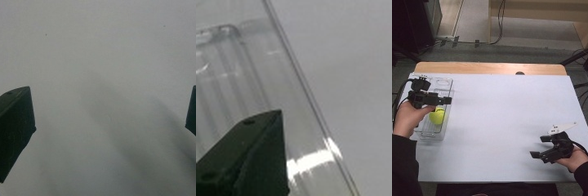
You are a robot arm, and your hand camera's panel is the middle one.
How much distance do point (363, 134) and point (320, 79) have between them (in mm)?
48

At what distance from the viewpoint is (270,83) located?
0.246 metres

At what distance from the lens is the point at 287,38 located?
26.2cm

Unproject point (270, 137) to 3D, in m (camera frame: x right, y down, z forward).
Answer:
(-0.005, 0.010, 0.089)

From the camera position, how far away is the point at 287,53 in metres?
0.258

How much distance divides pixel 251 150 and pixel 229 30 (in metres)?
0.189

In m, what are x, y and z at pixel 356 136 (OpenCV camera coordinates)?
(0.042, 0.025, 0.234)

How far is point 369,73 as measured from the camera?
25.6 centimetres

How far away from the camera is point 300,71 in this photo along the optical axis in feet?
0.826

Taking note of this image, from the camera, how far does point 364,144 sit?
0.761 ft

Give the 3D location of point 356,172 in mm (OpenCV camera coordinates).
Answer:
(40, 47, 223)

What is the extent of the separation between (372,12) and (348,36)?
0.107 ft

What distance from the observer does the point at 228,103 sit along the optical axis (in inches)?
9.22

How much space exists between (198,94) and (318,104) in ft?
0.240

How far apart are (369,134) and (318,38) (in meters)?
0.080

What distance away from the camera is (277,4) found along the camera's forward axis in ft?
0.901

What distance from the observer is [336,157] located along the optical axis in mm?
226
